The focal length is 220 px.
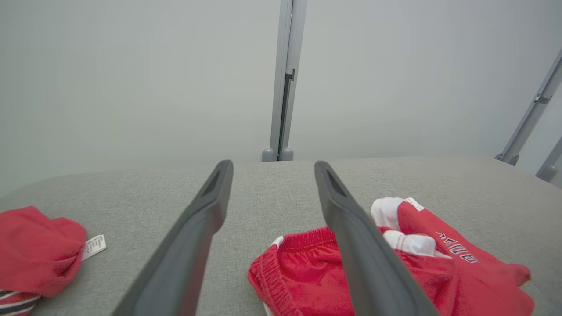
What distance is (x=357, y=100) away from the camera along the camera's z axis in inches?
27.72

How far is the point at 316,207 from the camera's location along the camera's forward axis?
0.301 metres

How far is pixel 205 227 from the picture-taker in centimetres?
7.2

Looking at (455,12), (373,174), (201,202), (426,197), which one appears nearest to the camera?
(201,202)

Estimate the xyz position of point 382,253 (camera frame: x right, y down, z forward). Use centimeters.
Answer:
(3.0, 2.9, 6.1)

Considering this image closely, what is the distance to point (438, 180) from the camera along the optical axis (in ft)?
1.318

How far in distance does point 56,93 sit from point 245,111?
1.595 ft

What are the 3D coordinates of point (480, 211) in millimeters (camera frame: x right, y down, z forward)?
(313, 93, 321)

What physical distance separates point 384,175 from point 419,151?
0.600 meters

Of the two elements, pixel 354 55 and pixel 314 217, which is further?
pixel 354 55

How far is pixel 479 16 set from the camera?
636mm

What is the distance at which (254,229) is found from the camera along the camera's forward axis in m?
0.260

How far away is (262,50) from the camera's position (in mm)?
577

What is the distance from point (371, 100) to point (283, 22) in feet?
1.232

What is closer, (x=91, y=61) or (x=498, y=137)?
(x=91, y=61)

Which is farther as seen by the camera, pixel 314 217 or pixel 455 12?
pixel 455 12

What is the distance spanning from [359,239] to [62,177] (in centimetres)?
49.4

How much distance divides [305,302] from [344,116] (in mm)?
635

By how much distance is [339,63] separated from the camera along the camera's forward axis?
633 mm

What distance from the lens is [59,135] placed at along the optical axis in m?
0.571

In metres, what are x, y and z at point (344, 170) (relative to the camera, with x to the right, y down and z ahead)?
(0.125, 0.035, 0.413)

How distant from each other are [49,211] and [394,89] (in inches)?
34.18

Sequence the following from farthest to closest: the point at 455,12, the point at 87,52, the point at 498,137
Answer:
the point at 498,137 > the point at 455,12 > the point at 87,52
